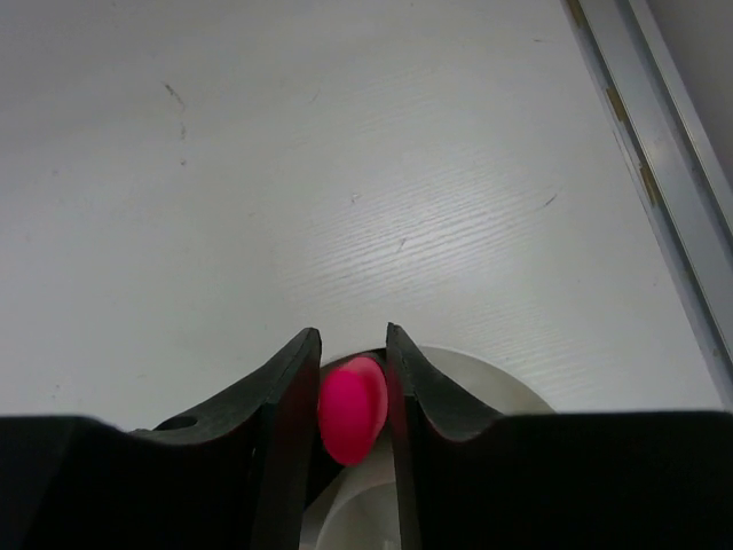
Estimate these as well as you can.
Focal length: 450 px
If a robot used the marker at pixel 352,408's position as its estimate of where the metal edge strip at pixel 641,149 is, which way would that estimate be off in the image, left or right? Left
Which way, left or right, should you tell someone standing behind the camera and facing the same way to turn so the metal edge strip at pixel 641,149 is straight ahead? Right
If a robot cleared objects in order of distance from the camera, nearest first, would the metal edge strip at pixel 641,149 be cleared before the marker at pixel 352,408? No
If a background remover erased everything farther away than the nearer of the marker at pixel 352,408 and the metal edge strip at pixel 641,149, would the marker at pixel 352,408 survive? Yes
